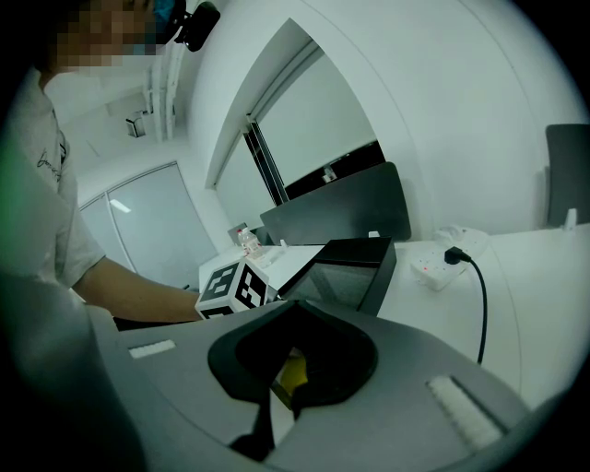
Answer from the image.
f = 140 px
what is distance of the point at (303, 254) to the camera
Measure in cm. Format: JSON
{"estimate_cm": 64.7}
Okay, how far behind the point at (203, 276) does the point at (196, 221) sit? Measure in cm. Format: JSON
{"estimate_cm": 70.8}
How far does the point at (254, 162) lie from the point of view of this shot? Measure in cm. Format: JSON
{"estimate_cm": 106.0}
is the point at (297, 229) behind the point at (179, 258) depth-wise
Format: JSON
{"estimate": false}
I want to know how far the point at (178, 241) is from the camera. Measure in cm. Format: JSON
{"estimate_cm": 166.3}
